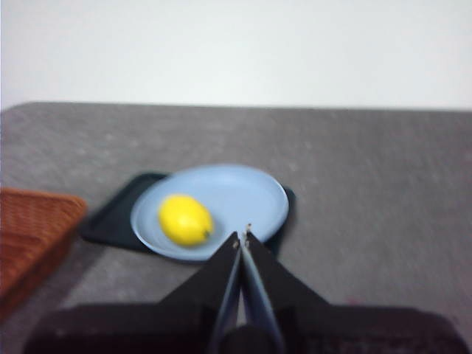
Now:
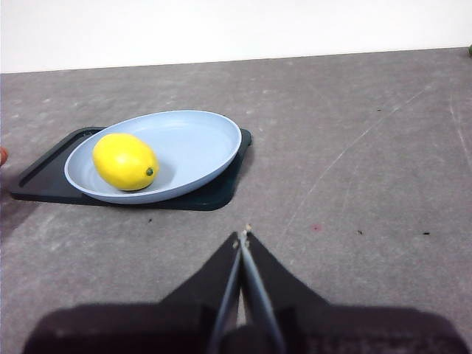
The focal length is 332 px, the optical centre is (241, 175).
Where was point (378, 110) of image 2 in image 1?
[418, 179]
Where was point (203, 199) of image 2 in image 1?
hidden
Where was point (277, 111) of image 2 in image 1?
[319, 169]
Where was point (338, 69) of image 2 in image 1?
[379, 126]
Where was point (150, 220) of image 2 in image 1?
hidden
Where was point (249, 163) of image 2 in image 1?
[292, 225]
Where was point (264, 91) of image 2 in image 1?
[307, 145]
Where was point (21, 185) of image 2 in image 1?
[91, 228]
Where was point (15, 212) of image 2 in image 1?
[85, 254]
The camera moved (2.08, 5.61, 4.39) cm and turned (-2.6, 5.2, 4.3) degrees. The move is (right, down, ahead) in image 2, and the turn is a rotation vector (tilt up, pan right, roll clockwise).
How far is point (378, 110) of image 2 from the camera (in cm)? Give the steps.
Same point in image 1: (418, 179)
Lens distortion: small
Corrected for the turn = (418, 179) rotated by (2.6, -5.2, -4.3) degrees = (380, 152)
Parallax in y = 152 - 110 = 42 px
Pixels from centre = 152 - 175 = -23 px
Depth = (focal length * move down - pixels from centre * move ahead) / parallax = (332 * 5.61 - (-23) * 4.39) / 42 = (1862.52 - (-100.97)) / 42 = 1963.49 / 42 = 46.7 cm
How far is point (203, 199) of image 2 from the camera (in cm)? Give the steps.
Same point in image 1: hidden, so can't triangulate
Depth by eye: about 33.9 cm
